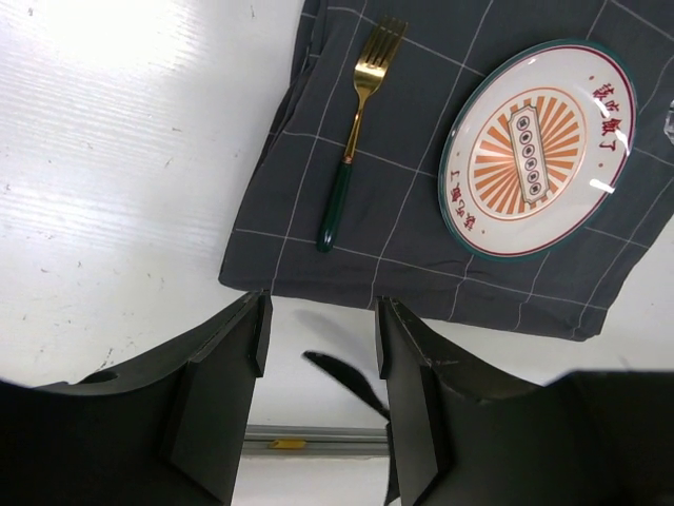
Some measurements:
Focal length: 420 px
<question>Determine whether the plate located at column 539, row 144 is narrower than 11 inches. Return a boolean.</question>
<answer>True</answer>
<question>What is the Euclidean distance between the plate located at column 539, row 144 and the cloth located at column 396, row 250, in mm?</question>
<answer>Straight line: 163 millimeters.</answer>
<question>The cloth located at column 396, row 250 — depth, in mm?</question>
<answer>It's roughly 396 millimeters from the lens.</answer>
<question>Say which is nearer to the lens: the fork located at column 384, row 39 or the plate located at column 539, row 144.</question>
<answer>The fork, I think.</answer>
